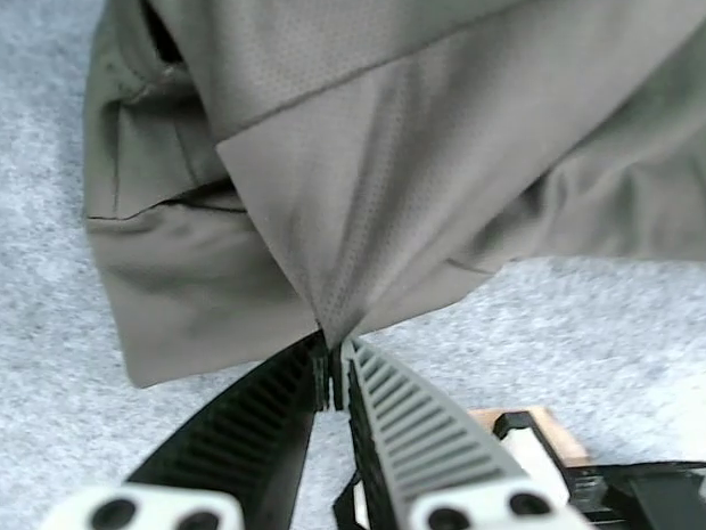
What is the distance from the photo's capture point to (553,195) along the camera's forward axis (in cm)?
15.9

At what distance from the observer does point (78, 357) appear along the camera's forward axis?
0.21 metres

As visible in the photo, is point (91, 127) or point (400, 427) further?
point (91, 127)

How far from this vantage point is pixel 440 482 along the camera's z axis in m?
0.08

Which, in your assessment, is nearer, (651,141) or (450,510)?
(450,510)

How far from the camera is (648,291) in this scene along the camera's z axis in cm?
20.7

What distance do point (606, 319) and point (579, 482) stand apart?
12.0 centimetres

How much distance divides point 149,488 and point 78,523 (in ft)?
0.03

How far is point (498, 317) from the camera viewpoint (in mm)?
211

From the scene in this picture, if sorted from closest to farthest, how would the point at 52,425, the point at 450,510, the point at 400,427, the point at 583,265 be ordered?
the point at 450,510 → the point at 400,427 → the point at 583,265 → the point at 52,425

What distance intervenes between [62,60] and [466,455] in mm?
146

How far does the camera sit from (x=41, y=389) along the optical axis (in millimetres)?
219

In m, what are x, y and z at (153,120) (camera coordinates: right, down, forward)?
(-0.055, -0.040, 0.142)

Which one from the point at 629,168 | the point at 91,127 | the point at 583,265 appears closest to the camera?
the point at 91,127

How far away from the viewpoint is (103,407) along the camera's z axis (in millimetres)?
229

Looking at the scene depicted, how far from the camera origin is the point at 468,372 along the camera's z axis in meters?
0.23

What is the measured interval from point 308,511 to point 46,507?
0.14 m

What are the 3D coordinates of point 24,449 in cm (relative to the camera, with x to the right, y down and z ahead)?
(-15.4, 8.6, 24.1)

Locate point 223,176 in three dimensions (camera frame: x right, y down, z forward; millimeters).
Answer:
(-38, -26, 152)

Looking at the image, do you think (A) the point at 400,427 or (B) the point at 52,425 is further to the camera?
(B) the point at 52,425

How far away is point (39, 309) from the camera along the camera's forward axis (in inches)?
7.67

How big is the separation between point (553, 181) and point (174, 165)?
0.11 m

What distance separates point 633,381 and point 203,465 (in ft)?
0.72
